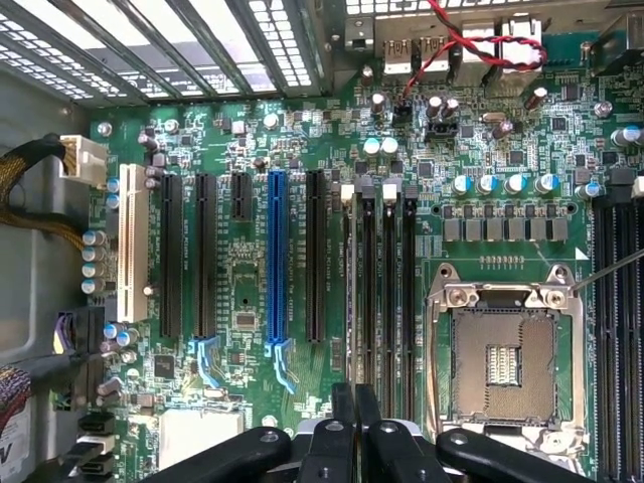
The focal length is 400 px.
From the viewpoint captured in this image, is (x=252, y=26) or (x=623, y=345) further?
(x=623, y=345)

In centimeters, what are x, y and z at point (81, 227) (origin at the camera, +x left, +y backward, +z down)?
(14.0, -22.9, -1.1)

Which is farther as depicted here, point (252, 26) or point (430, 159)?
point (430, 159)

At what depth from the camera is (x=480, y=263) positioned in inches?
8.04

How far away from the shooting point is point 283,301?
0.687 ft

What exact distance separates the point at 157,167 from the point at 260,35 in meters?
0.101

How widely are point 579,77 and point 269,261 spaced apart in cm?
18.6

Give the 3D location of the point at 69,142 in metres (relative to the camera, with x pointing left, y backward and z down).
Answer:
(0.133, -0.208, -0.055)

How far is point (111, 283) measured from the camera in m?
0.228

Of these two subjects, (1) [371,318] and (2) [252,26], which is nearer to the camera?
(2) [252,26]

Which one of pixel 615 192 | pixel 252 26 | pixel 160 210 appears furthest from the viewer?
pixel 160 210

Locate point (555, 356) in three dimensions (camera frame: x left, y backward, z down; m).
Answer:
(-0.118, -0.197, 0.056)

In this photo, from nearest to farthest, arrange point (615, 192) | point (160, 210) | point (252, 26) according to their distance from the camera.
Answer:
point (252, 26) < point (615, 192) < point (160, 210)

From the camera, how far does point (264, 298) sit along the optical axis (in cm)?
21.8

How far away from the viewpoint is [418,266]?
0.208 metres

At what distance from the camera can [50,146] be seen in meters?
0.182

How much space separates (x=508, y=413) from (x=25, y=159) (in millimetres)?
255

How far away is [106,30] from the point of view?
156 millimetres

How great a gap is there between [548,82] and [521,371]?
0.490 feet

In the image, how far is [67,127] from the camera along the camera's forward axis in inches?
8.90

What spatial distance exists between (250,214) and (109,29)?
0.340 feet

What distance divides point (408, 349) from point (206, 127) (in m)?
0.166

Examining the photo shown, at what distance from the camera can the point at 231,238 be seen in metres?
0.222
